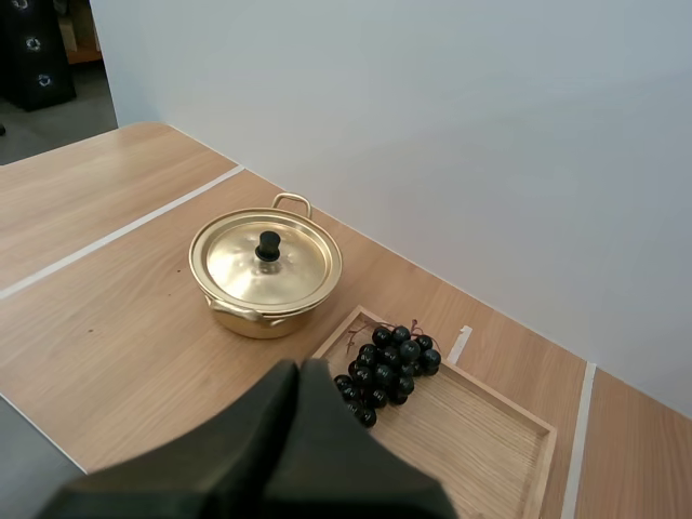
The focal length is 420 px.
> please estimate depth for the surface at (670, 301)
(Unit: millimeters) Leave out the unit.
462
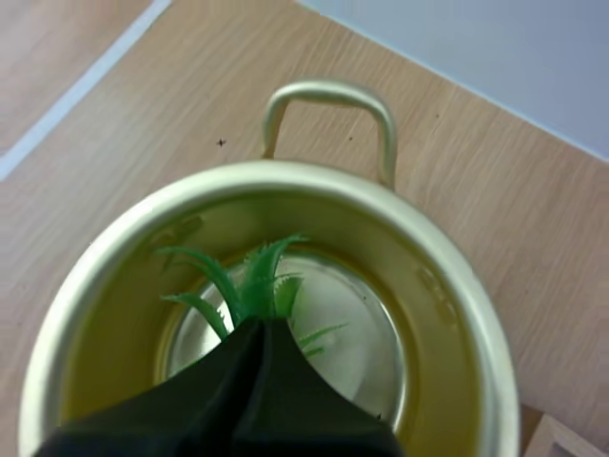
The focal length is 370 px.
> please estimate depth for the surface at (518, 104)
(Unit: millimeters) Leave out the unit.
225
